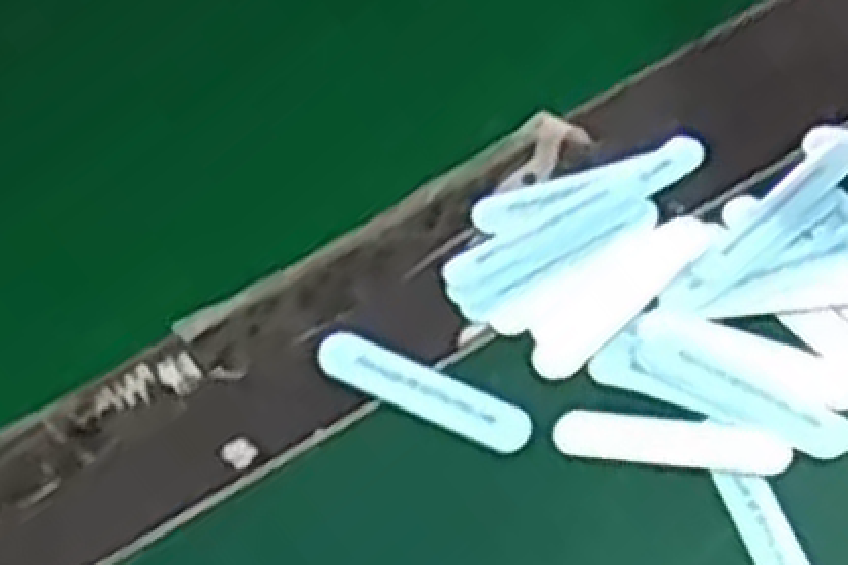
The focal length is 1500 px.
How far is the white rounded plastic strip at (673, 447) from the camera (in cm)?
32.5
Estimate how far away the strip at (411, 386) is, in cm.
33.3
